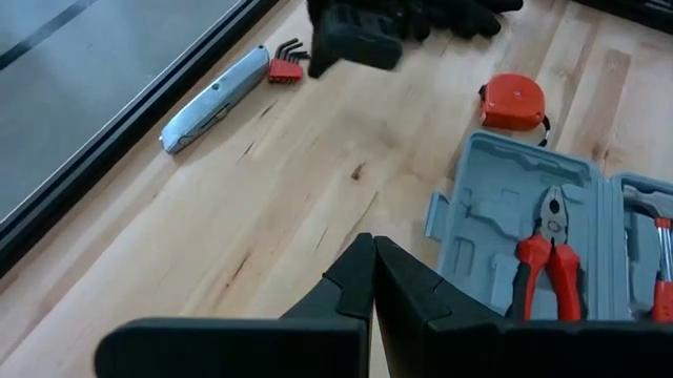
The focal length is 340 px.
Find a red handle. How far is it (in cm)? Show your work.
Pixel: (564, 258)
Opposite edges: (553, 283), (580, 281)
Apparent size = √((580 - 553)² + (283 - 281)²) = 27 px
True size ≈ 2.0 cm
Depth = focal length · true size / apparent size = 340 · 2.0 / 27 = 25.2 cm
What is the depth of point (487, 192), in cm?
30.3
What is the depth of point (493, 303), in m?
0.26
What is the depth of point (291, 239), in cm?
29.3
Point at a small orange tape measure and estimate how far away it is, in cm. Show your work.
Pixel: (512, 96)
Opposite edges: (478, 91), (545, 116)
Apparent size = √((545 - 478)² + (116 - 91)²) = 72 px
True size ≈ 6.7 cm
Depth = focal length · true size / apparent size = 340 · 6.7 / 72 = 31.6 cm
